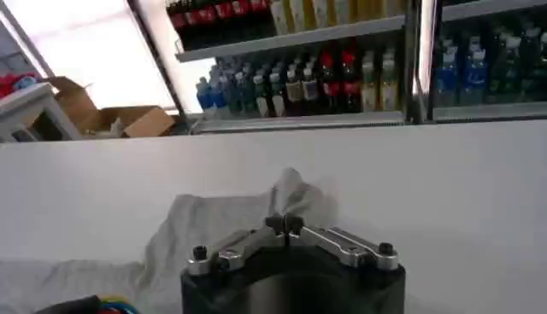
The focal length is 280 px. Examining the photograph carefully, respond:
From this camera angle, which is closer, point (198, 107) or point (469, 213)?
point (469, 213)

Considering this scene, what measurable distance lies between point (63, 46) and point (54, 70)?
0.335 metres

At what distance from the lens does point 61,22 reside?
2.089 metres

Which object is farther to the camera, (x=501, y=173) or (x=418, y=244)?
(x=501, y=173)

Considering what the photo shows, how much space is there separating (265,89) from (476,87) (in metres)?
0.749

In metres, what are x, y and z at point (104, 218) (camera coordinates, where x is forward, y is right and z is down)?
(0.300, -0.184, 0.059)

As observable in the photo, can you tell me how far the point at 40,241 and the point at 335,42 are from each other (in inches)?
43.79

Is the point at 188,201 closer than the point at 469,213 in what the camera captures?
No

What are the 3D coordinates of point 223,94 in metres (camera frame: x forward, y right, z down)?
(1.246, -0.234, -0.300)

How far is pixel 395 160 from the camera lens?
0.864 ft

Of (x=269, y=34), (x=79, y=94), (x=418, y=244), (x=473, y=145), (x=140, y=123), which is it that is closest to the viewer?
(x=418, y=244)

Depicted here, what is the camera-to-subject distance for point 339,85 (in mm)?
1060

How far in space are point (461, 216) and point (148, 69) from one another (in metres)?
2.308

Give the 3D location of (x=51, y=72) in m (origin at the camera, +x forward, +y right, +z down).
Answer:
(2.460, -1.977, -0.787)

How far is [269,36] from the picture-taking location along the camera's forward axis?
3.391 ft

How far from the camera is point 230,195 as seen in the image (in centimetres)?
28.0

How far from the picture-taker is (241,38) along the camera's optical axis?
1.094 m

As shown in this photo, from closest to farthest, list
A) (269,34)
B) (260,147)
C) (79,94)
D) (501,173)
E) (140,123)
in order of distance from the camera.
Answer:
(501,173)
(260,147)
(269,34)
(140,123)
(79,94)

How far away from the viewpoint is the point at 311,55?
119.4 cm

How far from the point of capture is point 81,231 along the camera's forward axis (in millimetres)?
292

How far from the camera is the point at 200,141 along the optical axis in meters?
0.385

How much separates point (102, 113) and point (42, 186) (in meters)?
2.439

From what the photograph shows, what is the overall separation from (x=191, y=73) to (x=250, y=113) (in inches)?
38.18
